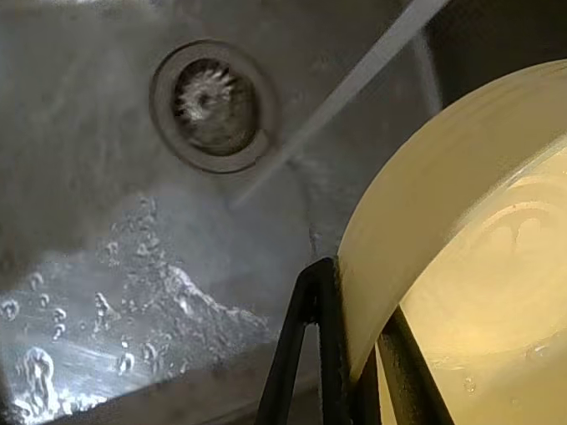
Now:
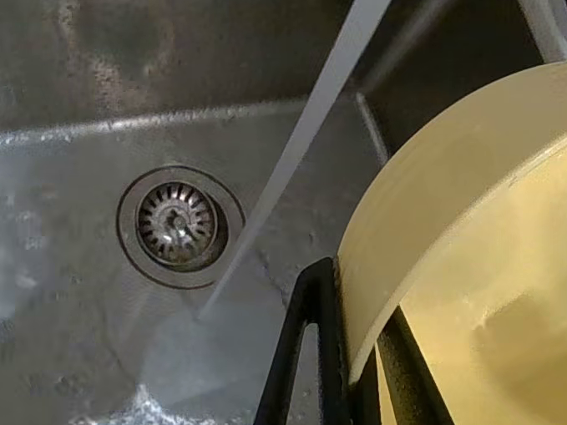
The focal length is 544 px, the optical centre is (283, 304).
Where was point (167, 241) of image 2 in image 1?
[200, 122]
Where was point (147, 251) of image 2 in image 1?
[179, 130]
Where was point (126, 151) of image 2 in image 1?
[162, 18]
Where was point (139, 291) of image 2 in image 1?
[171, 171]
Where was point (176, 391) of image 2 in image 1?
[204, 271]
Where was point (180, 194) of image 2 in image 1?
[216, 71]
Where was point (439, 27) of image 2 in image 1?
out of view
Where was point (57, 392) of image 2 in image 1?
[91, 265]
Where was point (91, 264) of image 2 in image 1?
[125, 139]
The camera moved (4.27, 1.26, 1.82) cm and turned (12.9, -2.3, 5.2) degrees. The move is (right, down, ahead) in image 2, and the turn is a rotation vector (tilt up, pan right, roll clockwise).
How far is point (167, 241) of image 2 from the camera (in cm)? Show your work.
In image 1: (200, 122)
Lens distortion: small
Without the rotation = (200, 122) rotated by (-12.9, 2.3, -5.2) degrees = (216, 258)
Parallax in x = 216 - 167 = 49 px
Pixels from centre = 216 - 283 = -67 px
Depth = (focal length · move right - pixels from centre · move ahead) / parallax = (544 · 4.27 - (-67) · 1.82) / 49 = (2322.88 - (-121.94)) / 49 = 2444.82 / 49 = 49.9 cm
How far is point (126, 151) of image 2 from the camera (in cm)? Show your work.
In image 1: (162, 18)
Lens distortion: small
Without the rotation = (162, 18) rotated by (-12.9, 2.3, -5.2) degrees = (176, 171)
Parallax in x = 176 - 126 = 50 px
Pixels from centre = 176 - 283 = -107 px
Depth = (focal length · move right - pixels from centre · move ahead) / parallax = (544 · 4.27 - (-107) · 1.82) / 50 = (2322.88 - (-194.74)) / 50 = 2517.62 / 50 = 50.4 cm
